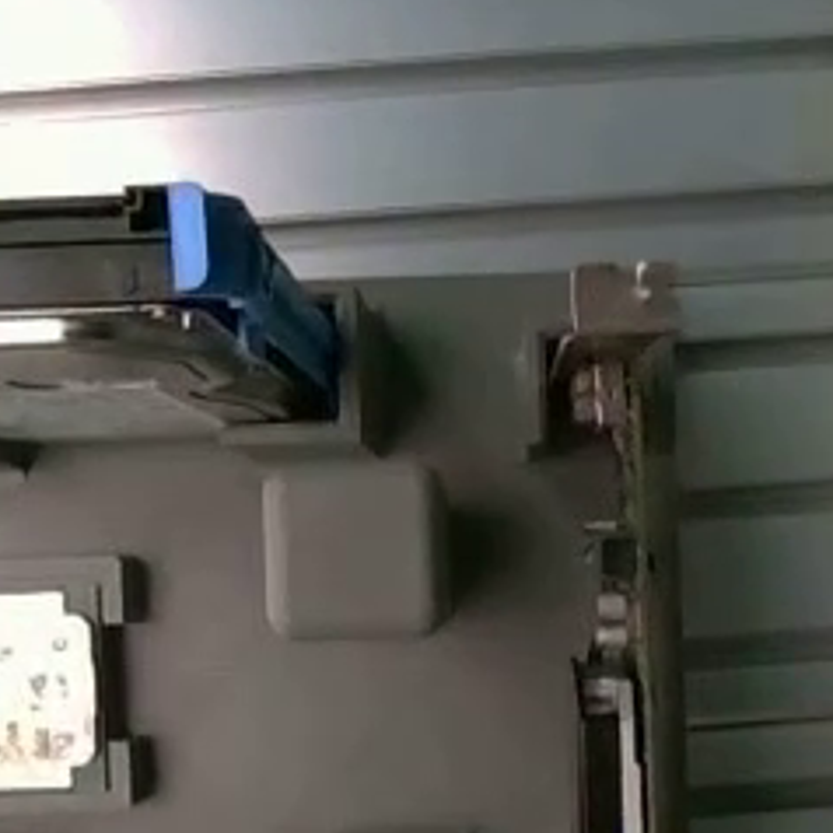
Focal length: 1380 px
For the grey block at (355, 526), the width is 2.9 cm.
